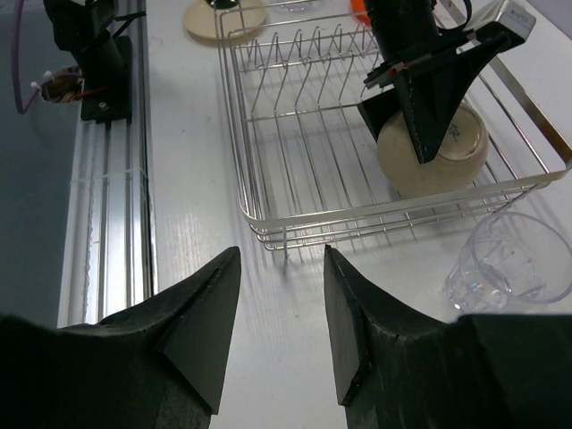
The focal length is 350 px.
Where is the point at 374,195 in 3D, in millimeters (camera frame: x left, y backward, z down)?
(-100, -432, -22)

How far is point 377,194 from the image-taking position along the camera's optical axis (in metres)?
0.432

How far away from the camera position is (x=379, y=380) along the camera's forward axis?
0.179 ft

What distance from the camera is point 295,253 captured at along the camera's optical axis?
39.4 cm

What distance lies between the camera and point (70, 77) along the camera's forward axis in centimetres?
55.7

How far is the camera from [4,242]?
411 millimetres

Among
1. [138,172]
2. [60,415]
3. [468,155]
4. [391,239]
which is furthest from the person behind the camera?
[138,172]

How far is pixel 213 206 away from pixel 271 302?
0.141 meters

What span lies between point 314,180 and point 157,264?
0.210 metres

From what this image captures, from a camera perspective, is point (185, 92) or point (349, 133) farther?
point (185, 92)

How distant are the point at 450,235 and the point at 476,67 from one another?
7.20 inches

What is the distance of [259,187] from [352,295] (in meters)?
0.360

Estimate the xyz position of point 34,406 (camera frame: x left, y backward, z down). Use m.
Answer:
(0.029, -0.039, 0.021)

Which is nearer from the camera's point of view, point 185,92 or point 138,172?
point 138,172

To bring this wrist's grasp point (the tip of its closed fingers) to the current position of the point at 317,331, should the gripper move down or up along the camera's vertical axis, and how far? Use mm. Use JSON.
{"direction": "down", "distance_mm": 99}

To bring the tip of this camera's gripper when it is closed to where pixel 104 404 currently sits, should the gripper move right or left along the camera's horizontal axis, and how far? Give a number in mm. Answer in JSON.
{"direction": "left", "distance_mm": 23}

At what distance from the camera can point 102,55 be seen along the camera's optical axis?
1.650 ft

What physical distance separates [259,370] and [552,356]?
0.334 m

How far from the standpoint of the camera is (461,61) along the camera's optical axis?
296 mm

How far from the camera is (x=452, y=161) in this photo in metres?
0.355

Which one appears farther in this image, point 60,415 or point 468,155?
point 468,155

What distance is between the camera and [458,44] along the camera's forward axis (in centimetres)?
31.0

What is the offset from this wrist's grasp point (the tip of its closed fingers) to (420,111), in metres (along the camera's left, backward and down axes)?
(-0.117, -0.159, -0.108)

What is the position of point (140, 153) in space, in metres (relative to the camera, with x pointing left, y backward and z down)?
(0.207, -0.475, -0.081)

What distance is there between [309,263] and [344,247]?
0.144 ft

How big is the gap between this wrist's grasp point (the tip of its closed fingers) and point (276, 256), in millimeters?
247

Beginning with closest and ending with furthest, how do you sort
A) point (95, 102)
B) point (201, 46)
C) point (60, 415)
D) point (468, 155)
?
point (60, 415)
point (468, 155)
point (95, 102)
point (201, 46)
